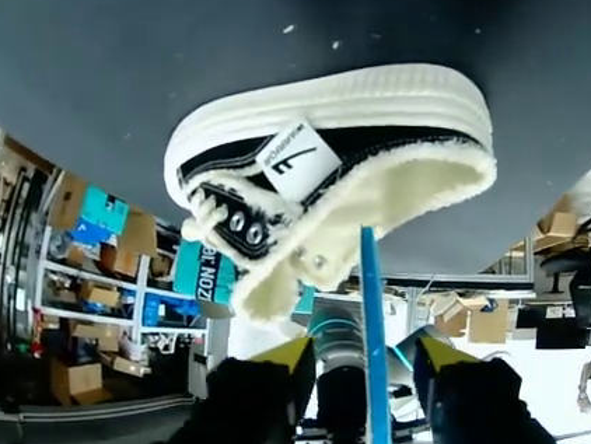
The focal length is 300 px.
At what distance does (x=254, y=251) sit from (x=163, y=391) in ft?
13.707

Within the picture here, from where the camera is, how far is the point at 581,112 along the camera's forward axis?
0.101 m

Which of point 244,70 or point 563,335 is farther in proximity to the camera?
point 563,335

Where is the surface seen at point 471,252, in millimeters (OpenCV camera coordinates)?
(306, 55, 449)

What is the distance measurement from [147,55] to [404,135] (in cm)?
15.9

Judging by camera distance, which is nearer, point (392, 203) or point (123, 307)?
point (392, 203)

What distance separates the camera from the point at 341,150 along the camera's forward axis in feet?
0.454

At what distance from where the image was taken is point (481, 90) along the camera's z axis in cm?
12.3

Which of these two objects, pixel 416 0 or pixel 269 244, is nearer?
pixel 416 0

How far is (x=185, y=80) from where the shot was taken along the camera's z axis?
0.167m

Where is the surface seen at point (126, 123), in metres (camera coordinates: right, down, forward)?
(-0.161, -0.088, 0.230)

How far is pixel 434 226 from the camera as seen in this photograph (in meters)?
0.352

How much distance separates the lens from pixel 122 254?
2.531 metres

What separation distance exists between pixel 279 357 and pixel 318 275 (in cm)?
12.6

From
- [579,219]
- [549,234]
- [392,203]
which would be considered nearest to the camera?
[392,203]

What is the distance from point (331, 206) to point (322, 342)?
0.272 meters

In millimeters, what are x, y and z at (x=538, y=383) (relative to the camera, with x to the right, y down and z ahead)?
(2497, 1798, 1991)

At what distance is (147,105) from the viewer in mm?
199

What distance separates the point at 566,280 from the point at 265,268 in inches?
111.82

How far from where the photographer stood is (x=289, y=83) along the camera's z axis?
15.9 cm

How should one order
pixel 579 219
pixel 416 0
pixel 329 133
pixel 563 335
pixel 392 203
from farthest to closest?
pixel 563 335 → pixel 579 219 → pixel 392 203 → pixel 329 133 → pixel 416 0

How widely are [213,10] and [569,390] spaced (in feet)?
12.784

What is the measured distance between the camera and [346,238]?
0.640 ft
